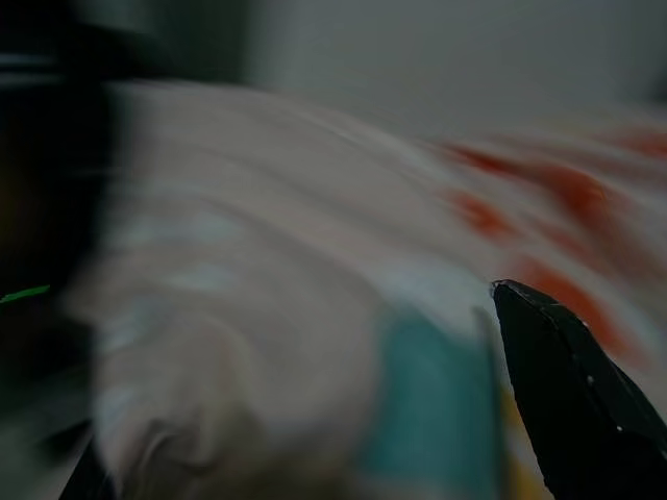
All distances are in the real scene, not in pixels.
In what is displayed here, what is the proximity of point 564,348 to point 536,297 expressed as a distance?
0.016 m

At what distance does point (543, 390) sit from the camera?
8.4 cm

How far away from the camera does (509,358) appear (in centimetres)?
9.6

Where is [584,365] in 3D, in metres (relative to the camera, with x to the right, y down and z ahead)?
(0.044, 0.021, 0.075)

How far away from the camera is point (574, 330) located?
3.22 inches

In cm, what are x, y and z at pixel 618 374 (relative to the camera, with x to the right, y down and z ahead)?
(4.9, 2.2, 7.3)

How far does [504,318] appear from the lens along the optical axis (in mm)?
99

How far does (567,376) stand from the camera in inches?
3.04

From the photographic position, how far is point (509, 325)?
0.319 feet

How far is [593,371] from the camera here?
7.4 centimetres

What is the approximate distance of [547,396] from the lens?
0.270ft

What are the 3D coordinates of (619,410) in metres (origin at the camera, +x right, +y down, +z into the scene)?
(0.045, 0.026, 0.068)

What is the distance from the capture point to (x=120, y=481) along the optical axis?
60 millimetres

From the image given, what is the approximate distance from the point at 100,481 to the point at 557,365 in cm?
8.1
